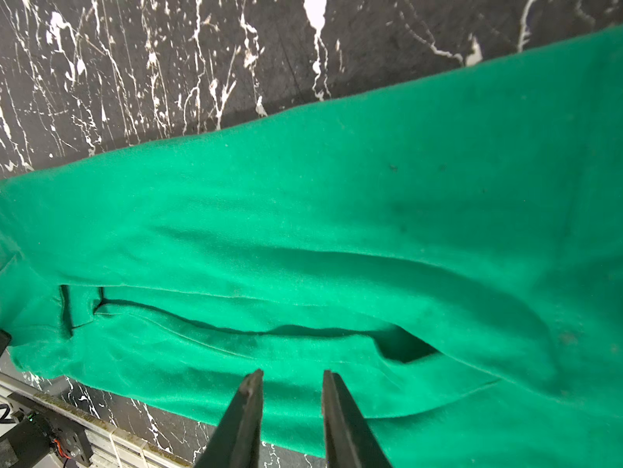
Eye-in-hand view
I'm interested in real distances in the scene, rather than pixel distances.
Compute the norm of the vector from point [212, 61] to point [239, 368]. I'd say 7.7 in.
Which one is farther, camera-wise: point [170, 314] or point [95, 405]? Point [95, 405] is further away.
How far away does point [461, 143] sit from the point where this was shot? Around 4.7 in.
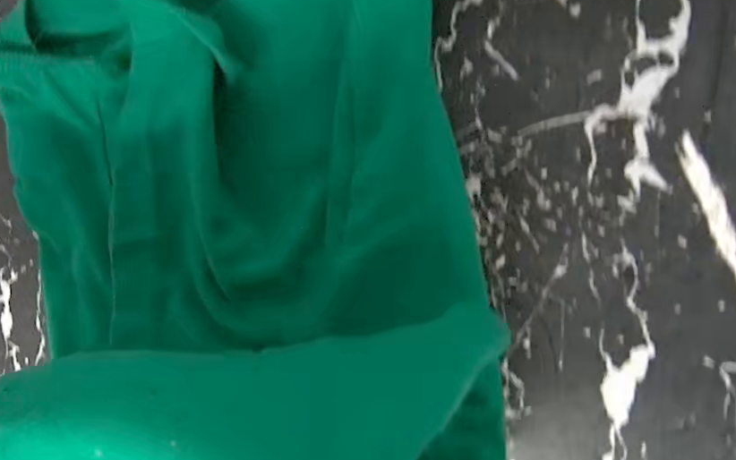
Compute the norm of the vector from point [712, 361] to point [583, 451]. I'd say 2.1 in.
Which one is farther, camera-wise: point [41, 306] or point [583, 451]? Point [41, 306] is further away.
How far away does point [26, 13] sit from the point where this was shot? Around 10.8 in.
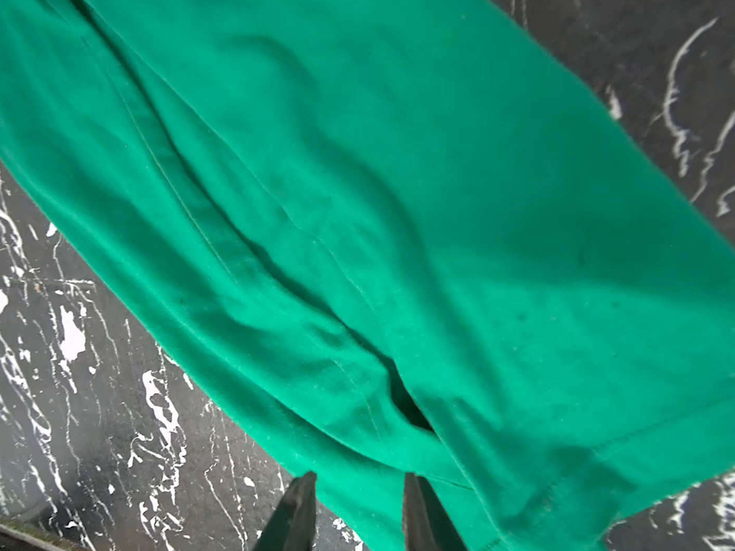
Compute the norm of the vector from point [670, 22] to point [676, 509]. I'd say 6.7 in.
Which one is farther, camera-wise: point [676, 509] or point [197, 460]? Point [197, 460] is further away.
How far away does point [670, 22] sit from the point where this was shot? Around 4.4 in.
